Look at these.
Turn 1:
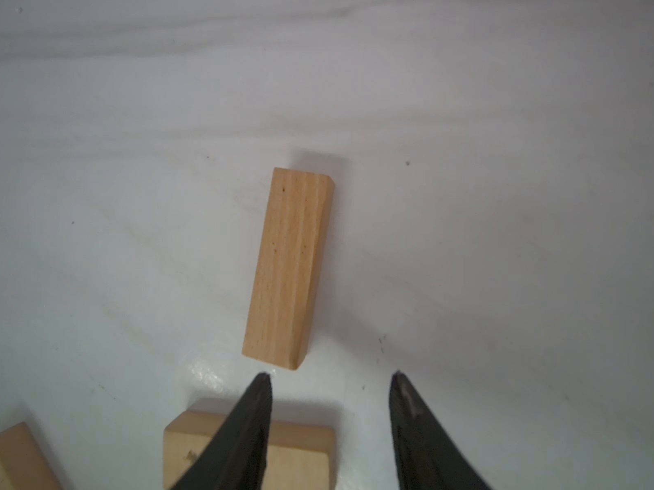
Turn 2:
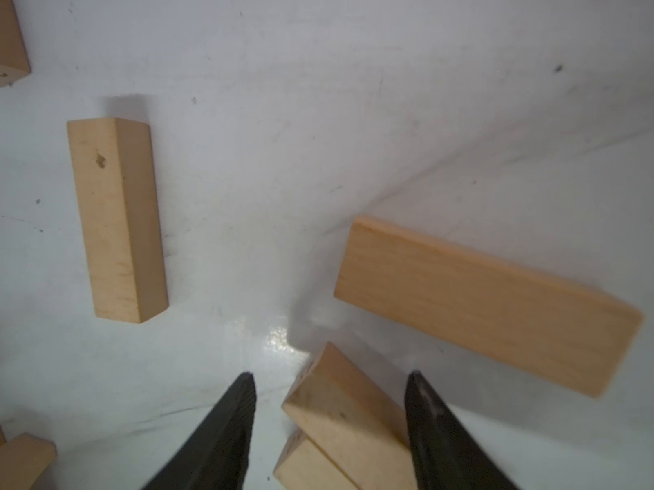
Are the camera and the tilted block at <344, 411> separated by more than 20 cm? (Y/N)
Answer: N.
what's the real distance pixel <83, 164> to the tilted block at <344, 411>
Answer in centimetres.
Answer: 12.8
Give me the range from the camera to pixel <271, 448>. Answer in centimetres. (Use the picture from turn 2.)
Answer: 12.7
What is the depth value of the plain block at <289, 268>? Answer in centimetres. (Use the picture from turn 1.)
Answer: 11.2
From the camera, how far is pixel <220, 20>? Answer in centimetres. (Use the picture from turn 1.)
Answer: 13.4
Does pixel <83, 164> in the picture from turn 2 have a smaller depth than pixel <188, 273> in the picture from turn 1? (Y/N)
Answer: Y.
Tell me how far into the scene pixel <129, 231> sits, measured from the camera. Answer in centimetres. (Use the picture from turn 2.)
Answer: 10.4
